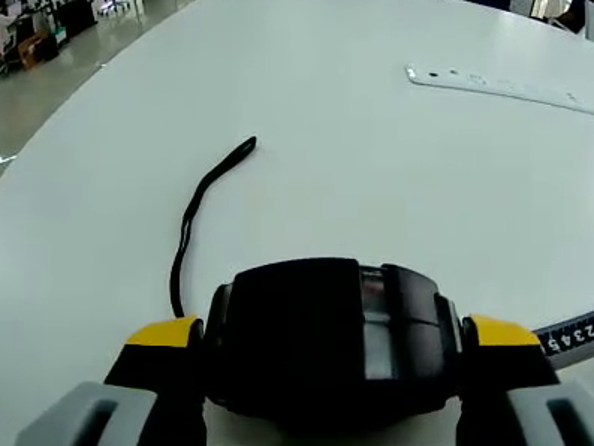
### what is distance of the point at (280, 151) to the camera
236 mm

### what is distance of the point at (440, 2) to the camera
615 mm

### what is distance of the point at (539, 338) to the camera
124 mm

### what is distance of the point at (112, 63) to the camera
391 mm

### what is distance of the point at (98, 286) to the camera
168 mm

